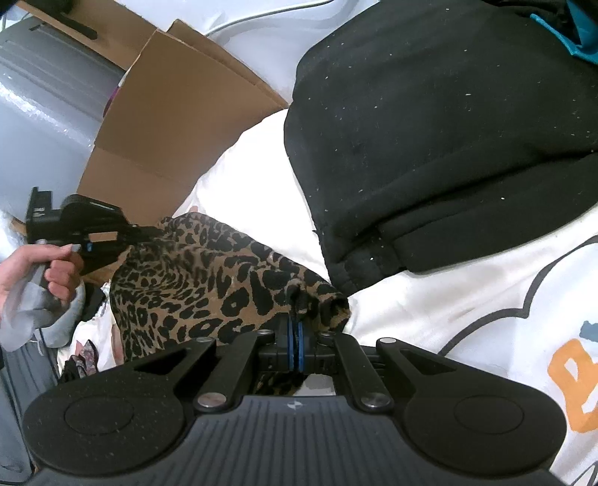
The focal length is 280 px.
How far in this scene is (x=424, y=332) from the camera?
12.1 centimetres

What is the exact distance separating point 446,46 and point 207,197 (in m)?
0.35

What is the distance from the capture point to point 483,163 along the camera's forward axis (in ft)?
0.33

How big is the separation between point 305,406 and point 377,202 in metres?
0.11

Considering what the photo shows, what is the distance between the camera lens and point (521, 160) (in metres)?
0.09

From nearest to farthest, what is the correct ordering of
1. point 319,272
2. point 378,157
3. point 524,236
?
point 524,236 < point 378,157 < point 319,272

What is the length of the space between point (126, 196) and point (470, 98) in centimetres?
56.1

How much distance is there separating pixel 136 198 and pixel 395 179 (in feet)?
1.65

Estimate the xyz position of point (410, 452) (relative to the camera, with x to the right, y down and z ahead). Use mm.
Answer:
(21, 38, 37)

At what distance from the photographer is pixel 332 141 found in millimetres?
187

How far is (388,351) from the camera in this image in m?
0.08

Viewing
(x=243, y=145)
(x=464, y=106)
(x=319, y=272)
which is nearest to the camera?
(x=464, y=106)

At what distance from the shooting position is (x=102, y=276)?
27.66 inches

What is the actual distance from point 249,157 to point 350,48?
18.2cm

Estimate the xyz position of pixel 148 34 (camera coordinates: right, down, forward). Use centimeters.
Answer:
(-30.6, -44.0, 38.3)

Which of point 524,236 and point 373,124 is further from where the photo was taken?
point 373,124

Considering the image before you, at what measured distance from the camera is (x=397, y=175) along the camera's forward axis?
0.14 metres

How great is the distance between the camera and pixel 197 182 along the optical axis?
445 millimetres

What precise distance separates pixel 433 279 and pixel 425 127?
0.08 meters

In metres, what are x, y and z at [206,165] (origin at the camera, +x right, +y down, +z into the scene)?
(-0.149, -0.134, 0.428)

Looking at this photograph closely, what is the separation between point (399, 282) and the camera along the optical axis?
0.449 feet

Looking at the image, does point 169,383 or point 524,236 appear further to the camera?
point 524,236

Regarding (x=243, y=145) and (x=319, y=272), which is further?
(x=243, y=145)
